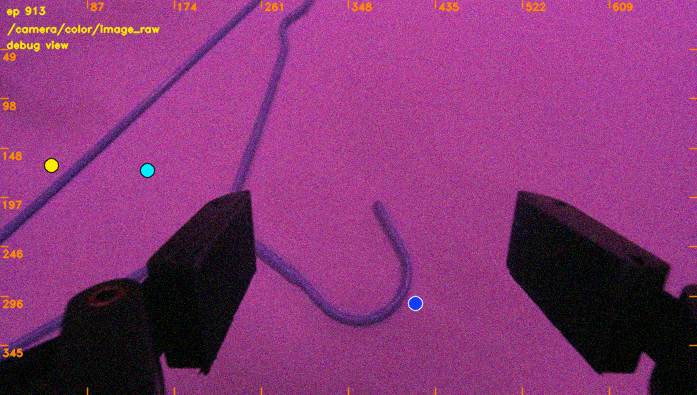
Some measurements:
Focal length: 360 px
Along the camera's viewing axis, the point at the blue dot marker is 16.6 cm out.
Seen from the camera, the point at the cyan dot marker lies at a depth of 20.8 cm.
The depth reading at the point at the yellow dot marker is 21.5 cm.
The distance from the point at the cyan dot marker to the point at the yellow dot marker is 6.2 cm.
